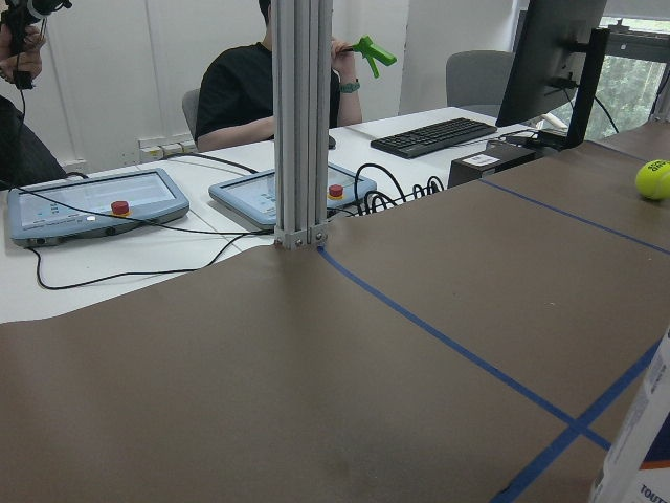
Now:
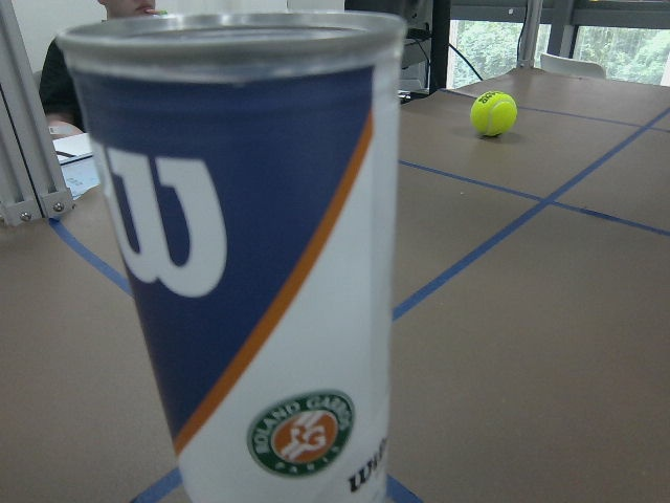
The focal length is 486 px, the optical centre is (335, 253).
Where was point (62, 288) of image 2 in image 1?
[357, 310]
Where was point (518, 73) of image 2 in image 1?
[654, 127]
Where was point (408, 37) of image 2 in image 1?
[555, 86]
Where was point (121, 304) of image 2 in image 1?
[412, 330]
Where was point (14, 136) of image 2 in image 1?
[305, 181]
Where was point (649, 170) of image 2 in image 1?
out of view
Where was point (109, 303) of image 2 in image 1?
[402, 328]
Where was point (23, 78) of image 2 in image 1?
[321, 137]
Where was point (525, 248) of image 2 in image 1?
out of view
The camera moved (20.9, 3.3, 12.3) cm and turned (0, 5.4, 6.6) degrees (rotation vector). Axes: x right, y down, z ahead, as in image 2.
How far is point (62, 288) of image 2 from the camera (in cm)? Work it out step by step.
Same point in image 1: (357, 310)
Lens distortion: small
Without the rotation = (357, 310) rotated by (0, -5.4, -6.6) degrees = (318, 310)
Shift in x = 318 - 62 = 256 px
Pixels from centre = 318 - 335 = -17 px
Depth = (focal length * move right - pixels from centre * move ahead) / shift = (486 * 20.9 - (-17) * 12.3) / 256 = (10157.4 - (-209.1)) / 256 = 10366.5 / 256 = 40.5 cm
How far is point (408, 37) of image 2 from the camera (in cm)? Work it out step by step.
Same point in image 1: (555, 86)
Lens distortion: small
Without the rotation = (555, 86) rotated by (0, -5.4, -6.6) degrees = (482, 71)
Shift in x = 482 - 408 = 74 px
Pixels from centre = 482 - 335 = 147 px
Depth = (focal length * move right - pixels from centre * move ahead) / shift = (486 * 20.9 - 147 * 12.3) / 74 = (10157.4 - 1808.1) / 74 = 8349.3 / 74 = 112.8 cm
